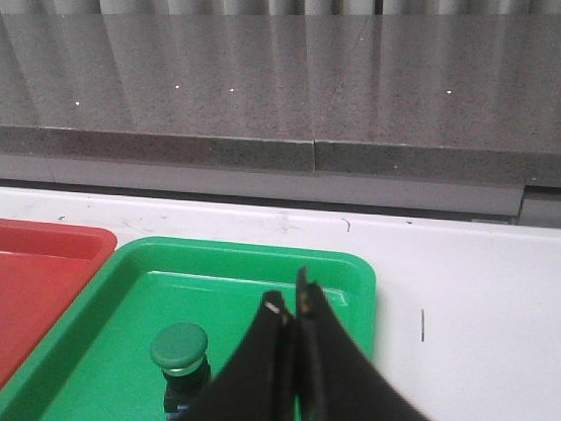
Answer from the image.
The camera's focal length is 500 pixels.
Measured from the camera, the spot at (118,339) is 441 mm away.
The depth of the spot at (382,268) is 506 mm.
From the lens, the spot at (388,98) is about 634 mm away.
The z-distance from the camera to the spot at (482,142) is 520 mm.
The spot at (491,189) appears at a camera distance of 543 mm.
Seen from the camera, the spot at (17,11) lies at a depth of 1177 mm.
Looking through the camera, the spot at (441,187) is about 556 mm away.
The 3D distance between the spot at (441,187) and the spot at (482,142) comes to 67 mm.
